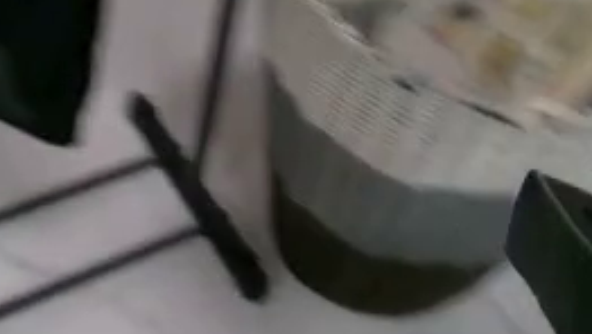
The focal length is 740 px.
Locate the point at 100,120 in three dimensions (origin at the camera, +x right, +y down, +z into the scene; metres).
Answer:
(-0.318, -0.075, 1.165)

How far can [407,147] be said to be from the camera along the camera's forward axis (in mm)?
776

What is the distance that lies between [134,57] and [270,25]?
500mm

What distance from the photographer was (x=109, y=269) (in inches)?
39.48

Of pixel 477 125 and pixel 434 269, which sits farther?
pixel 434 269

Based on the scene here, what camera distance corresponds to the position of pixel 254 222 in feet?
3.683

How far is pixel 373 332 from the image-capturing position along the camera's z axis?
1.052 meters

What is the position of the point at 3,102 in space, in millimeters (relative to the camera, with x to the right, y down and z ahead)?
(-285, -64, 685)

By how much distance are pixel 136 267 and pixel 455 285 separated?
0.436 meters

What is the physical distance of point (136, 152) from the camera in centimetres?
114.5

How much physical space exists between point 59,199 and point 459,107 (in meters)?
0.608

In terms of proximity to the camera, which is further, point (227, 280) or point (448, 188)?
point (227, 280)

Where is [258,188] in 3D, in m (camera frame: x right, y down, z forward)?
(-0.063, 0.035, 1.165)

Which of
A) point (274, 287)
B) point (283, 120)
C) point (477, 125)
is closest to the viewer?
point (477, 125)

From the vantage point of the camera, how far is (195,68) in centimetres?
128.7

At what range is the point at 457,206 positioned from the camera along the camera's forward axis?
850 mm

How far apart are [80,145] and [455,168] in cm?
60.4

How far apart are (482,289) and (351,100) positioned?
0.509 m

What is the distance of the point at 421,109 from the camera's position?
733mm

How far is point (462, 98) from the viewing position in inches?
27.93

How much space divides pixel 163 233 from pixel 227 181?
145mm

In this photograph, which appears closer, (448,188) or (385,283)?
(448,188)

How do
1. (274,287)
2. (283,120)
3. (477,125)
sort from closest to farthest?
(477,125), (283,120), (274,287)
